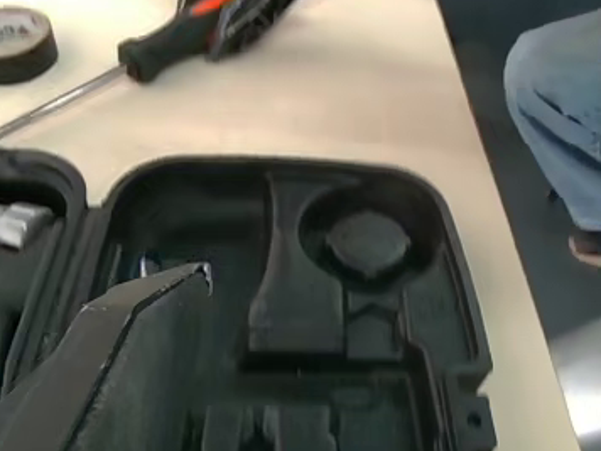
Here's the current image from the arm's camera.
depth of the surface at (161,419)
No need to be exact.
Approximately 8 cm.

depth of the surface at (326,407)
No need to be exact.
Approximately 21 cm.

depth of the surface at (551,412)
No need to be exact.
Approximately 24 cm.

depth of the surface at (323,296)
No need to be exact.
Approximately 25 cm.

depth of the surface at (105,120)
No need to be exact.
Approximately 35 cm.

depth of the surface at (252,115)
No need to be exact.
Approximately 35 cm.

